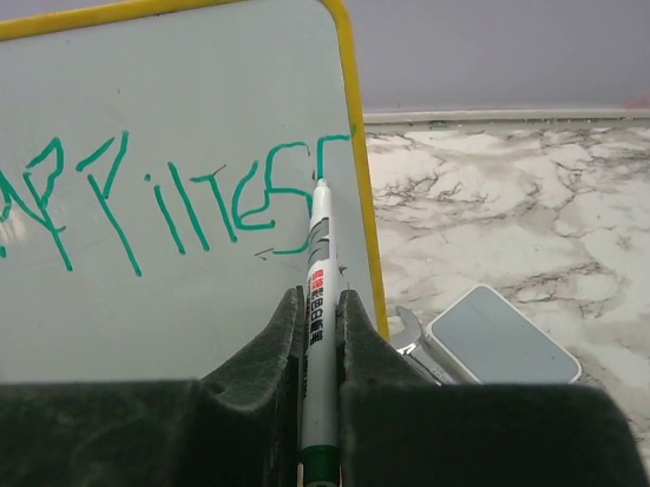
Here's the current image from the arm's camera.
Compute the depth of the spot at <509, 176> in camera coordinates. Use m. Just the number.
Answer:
0.479
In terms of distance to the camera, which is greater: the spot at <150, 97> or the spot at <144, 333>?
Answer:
spot at <144, 333>
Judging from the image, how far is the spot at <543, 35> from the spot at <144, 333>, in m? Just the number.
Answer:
0.480
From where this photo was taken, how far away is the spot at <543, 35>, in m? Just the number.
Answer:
0.474
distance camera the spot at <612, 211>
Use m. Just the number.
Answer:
0.436
